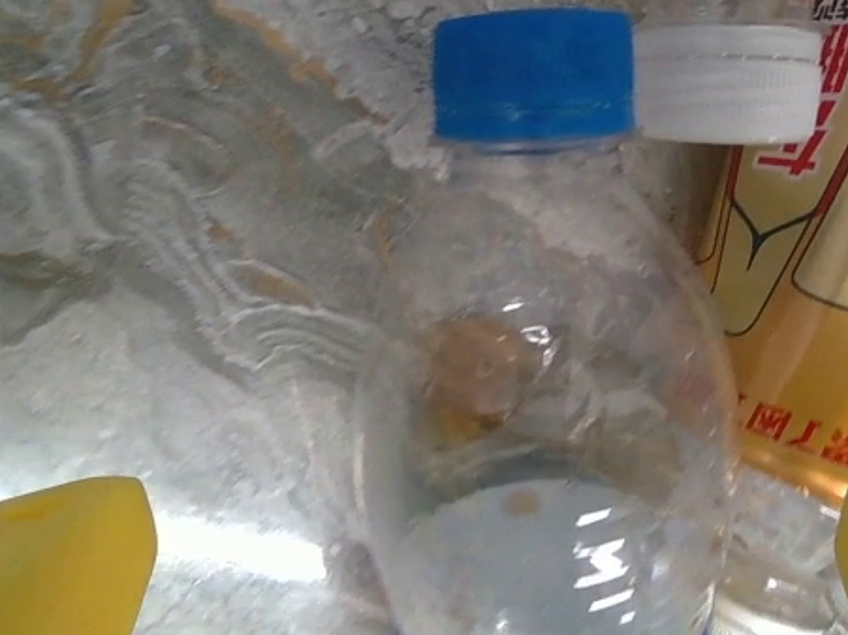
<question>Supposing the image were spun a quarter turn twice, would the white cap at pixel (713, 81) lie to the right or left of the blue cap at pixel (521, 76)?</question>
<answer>Left</answer>
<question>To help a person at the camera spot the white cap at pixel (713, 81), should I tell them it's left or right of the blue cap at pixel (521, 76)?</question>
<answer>Right</answer>
